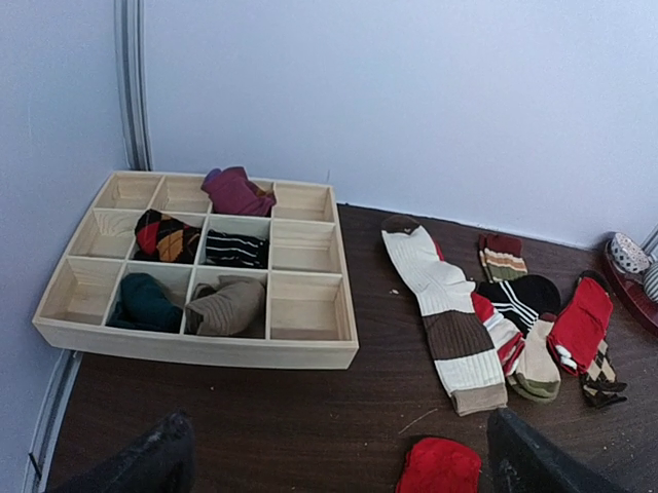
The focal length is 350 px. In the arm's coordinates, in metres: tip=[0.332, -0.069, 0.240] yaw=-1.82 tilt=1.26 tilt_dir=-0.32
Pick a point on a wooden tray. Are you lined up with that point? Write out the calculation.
Wooden tray: pixel (306, 329)
Where the gripper would land if lowered vertically: below the picture
Error right in the picture ≈ 0.007 m
Error up in the picture ≈ 0.190 m
Picture right, in the arm's axes = (cos(yaw), sin(yaw)) = (cos(-1.82), sin(-1.82)) = (-0.247, -0.969)
Picture up, in the arm's axes = (-sin(yaw), cos(yaw)) = (0.969, -0.247)
Move = error right × picture right + error up × picture up = 0.007 × (-0.247, -0.969) + 0.190 × (0.969, -0.247) = (0.182, -0.054) m
Goal = tip + move = (0.332, -0.069) + (0.182, -0.054) = (0.514, -0.123) m
Length of the move = √(0.182² + (-0.054)²) = 0.190 m
Lined up (within 0.02 m)? 0.190 ≥ 0.02, so no
